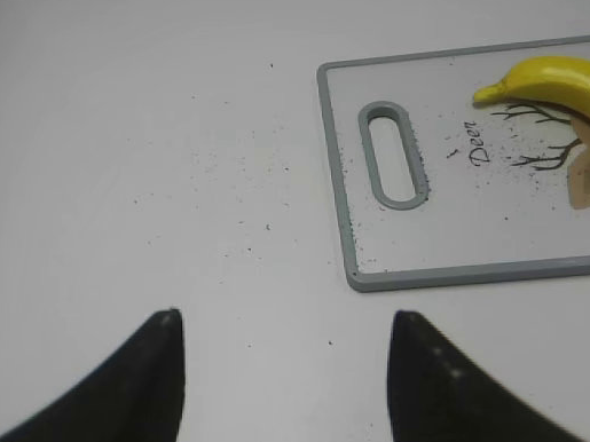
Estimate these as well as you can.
**Estimate the left/right move needed to align the gripper with the cutting board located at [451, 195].
A) left 12.1 centimeters
B) right 12.1 centimeters**
B

**Given the gripper's current pointing direction, how far ahead of the fingertips is the cutting board?
A) 109.5 centimeters
B) 27.8 centimeters
C) 217.4 centimeters
D) 55.1 centimeters**
B

